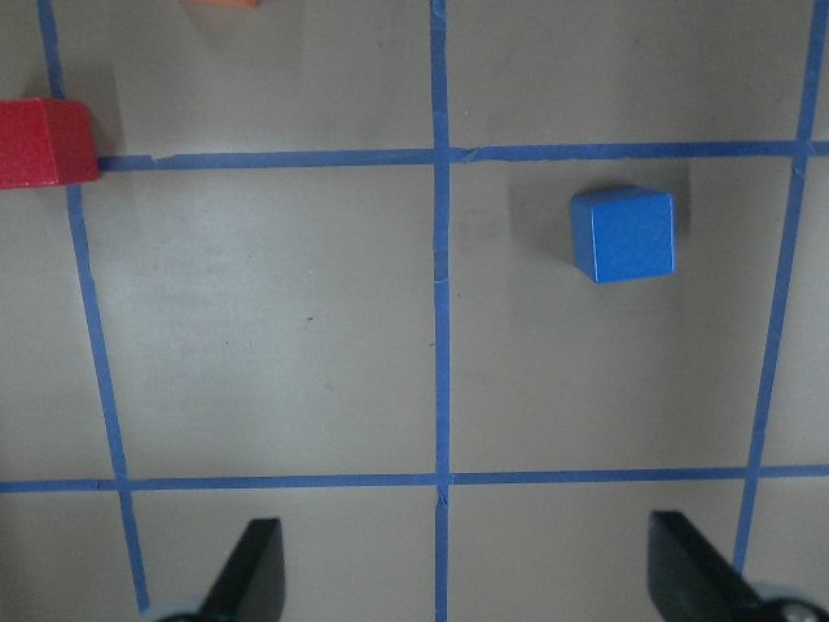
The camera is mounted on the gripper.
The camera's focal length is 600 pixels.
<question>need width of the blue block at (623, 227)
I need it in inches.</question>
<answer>2.5 inches</answer>
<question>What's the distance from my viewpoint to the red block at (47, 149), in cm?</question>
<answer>34.9 centimetres</answer>
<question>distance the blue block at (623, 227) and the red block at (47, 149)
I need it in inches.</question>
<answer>13.5 inches</answer>
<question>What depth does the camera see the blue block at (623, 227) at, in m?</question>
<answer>0.362 metres</answer>
